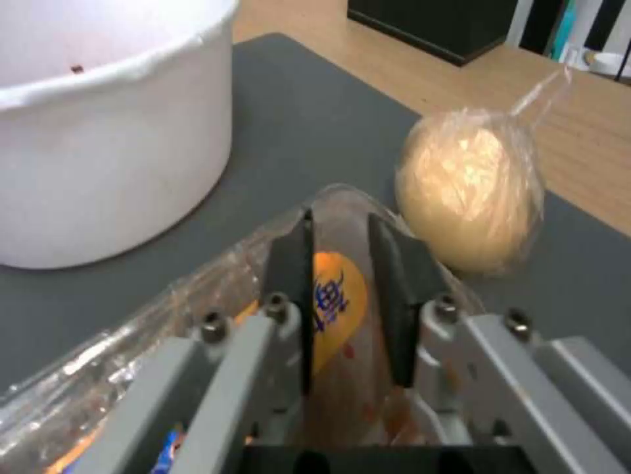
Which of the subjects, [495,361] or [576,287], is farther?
[576,287]

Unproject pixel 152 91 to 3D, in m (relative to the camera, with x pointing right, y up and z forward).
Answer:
(-0.086, 0.056, 0.167)

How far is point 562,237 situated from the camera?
0.21m

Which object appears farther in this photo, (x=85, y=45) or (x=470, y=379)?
(x=85, y=45)

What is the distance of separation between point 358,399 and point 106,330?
141mm

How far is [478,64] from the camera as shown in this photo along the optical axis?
39.6 cm

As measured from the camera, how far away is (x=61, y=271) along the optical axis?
7.86 inches

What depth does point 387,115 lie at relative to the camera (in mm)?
312

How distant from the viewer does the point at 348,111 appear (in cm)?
31.5

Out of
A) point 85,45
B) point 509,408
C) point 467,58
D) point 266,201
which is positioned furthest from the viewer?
point 467,58

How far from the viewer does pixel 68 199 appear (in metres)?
0.17

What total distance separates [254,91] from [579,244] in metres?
0.30

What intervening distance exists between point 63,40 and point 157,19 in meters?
0.08

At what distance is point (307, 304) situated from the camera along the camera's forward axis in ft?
0.31

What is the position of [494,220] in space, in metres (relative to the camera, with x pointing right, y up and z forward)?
(0.097, 0.005, 0.173)

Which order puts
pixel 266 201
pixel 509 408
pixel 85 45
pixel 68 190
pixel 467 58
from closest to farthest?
pixel 509 408 → pixel 68 190 → pixel 266 201 → pixel 85 45 → pixel 467 58

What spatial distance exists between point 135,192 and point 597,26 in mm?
1210

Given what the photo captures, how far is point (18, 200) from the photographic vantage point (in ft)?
0.54

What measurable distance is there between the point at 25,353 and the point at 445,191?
0.777ft

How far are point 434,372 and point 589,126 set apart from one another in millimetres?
331

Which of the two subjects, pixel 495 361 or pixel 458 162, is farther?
pixel 458 162

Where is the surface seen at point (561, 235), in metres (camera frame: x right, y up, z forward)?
(0.166, -0.001, 0.216)

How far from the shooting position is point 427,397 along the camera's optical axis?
9.3 centimetres
